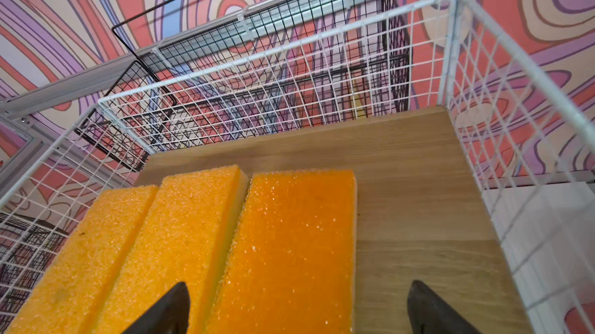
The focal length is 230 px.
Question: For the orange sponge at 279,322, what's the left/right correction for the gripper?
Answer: 0.9 cm left

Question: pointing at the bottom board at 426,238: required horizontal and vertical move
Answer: 6.7 cm right, 0.0 cm up

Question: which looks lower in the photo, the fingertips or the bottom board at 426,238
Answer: the fingertips

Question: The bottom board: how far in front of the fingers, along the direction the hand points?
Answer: about 3.0 cm

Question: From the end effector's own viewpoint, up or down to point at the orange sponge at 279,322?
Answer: down

